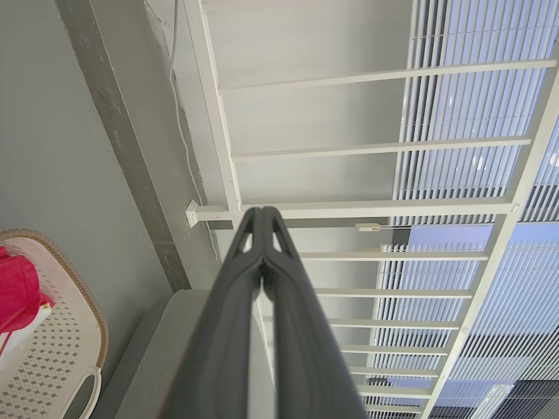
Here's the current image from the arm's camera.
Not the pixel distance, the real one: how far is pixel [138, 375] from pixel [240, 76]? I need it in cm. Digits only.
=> 86.7
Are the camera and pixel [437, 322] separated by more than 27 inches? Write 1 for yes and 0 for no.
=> 1
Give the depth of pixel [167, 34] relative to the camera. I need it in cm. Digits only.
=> 78.3
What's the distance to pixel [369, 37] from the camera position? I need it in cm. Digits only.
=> 83.4
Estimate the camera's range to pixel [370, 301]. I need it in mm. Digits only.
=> 1250
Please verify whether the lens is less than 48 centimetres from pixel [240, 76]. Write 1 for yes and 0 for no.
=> 0
